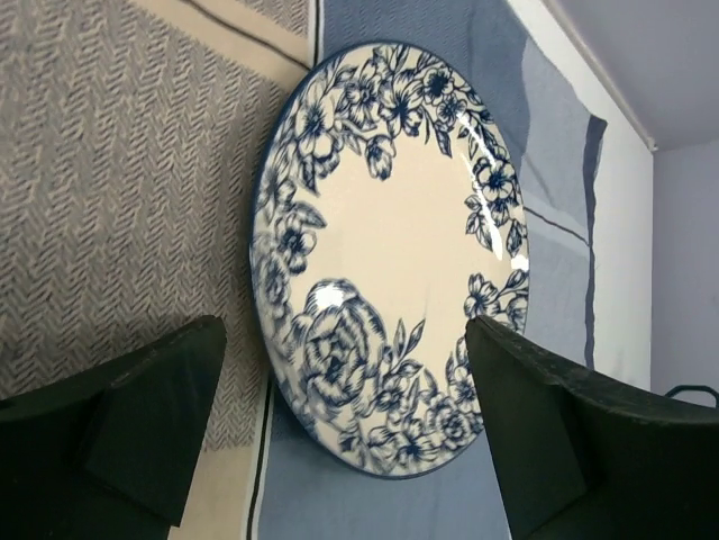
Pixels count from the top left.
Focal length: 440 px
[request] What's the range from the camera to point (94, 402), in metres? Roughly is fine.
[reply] 0.08 metres.
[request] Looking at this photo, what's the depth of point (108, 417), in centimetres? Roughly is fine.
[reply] 8 centimetres.
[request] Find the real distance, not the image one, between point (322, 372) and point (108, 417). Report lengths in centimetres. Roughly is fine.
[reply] 11 centimetres.
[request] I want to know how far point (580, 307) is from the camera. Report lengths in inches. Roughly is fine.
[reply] 16 inches.
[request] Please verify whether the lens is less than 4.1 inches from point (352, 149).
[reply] No.
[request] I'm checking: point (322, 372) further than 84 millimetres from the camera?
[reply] Yes.
